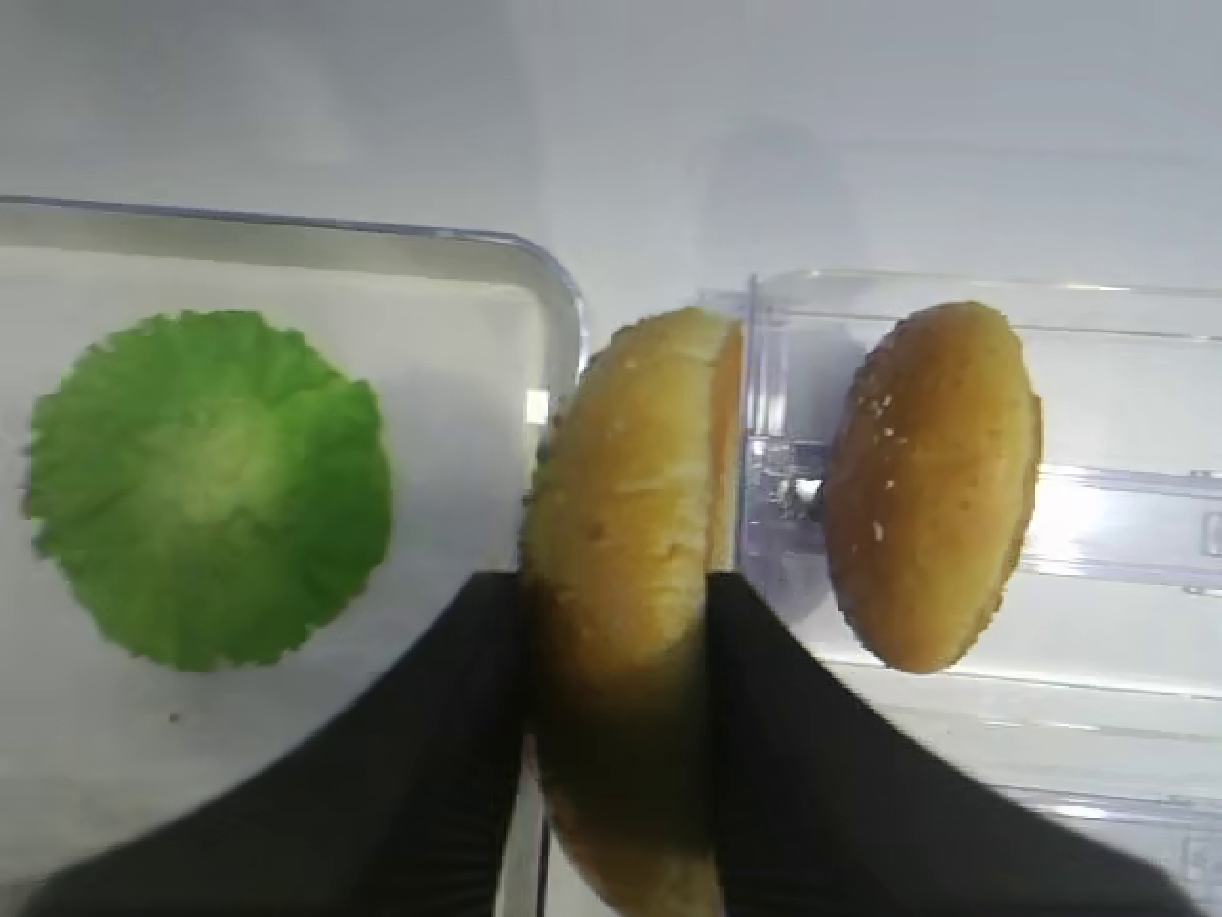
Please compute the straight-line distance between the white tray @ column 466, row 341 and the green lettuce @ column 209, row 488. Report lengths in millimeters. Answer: Approximately 96 millimetres.
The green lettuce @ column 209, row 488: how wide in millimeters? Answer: Approximately 119 millimetres.
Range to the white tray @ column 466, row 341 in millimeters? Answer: Approximately 305 millimetres.
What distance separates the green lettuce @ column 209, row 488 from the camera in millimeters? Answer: Approximately 305 millimetres.
